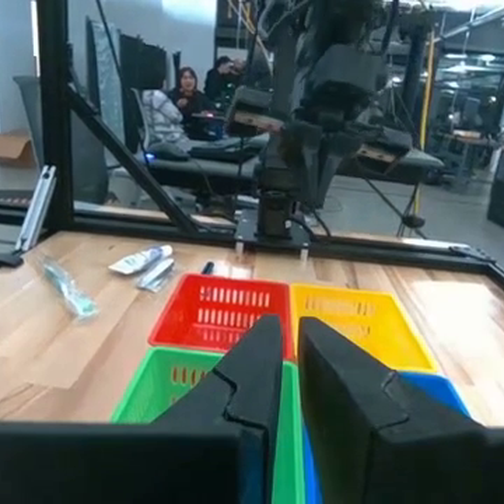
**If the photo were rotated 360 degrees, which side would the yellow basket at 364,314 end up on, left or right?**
right

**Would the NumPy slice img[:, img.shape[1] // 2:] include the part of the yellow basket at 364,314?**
yes

